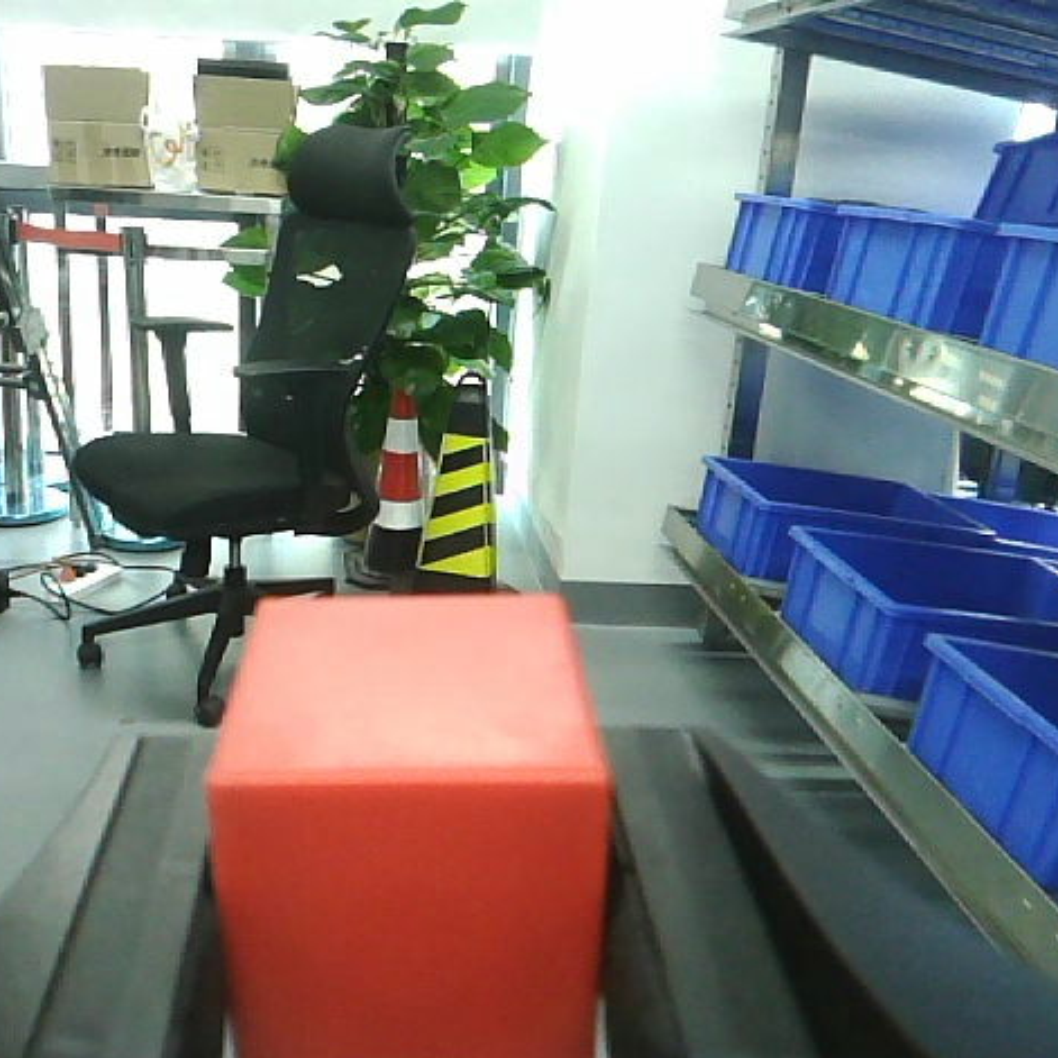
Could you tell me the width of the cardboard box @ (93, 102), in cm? Approx. 23.3cm
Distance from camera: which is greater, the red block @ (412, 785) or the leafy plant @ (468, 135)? The leafy plant
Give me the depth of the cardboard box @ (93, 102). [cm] Approx. 283.9cm
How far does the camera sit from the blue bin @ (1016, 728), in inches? Approx. 51.4in
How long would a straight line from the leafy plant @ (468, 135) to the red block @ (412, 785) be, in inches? Approx. 116.9in
